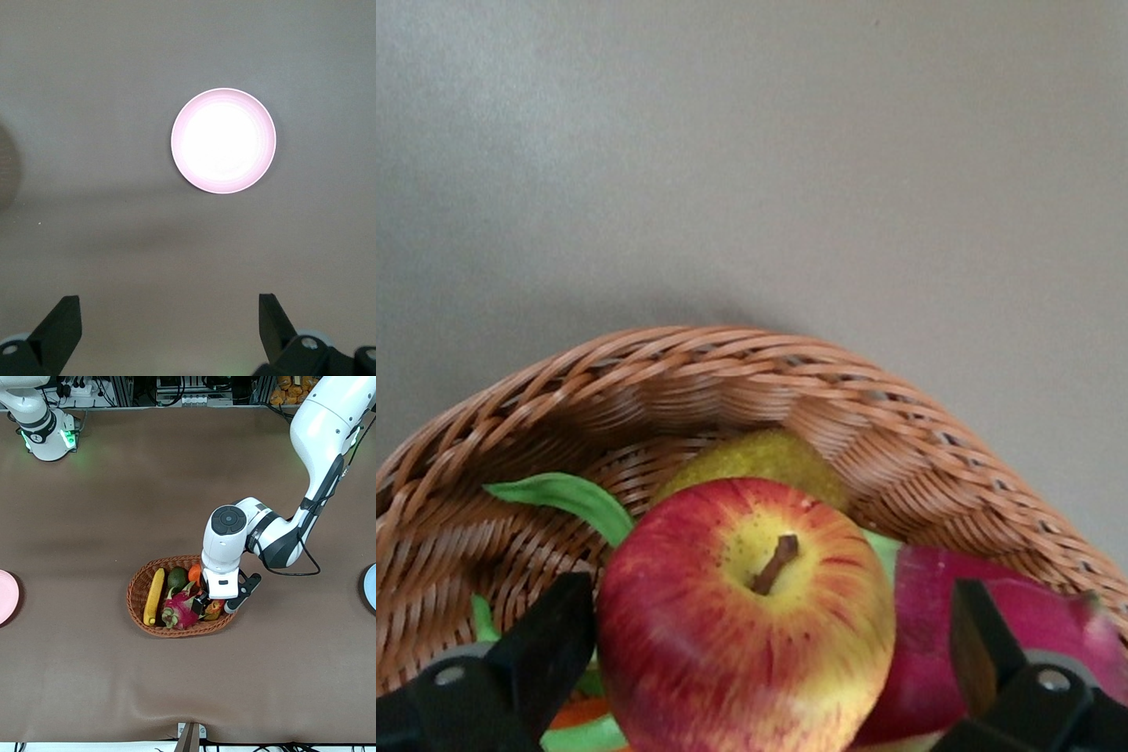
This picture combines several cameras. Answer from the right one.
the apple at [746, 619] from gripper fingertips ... 4 centimeters
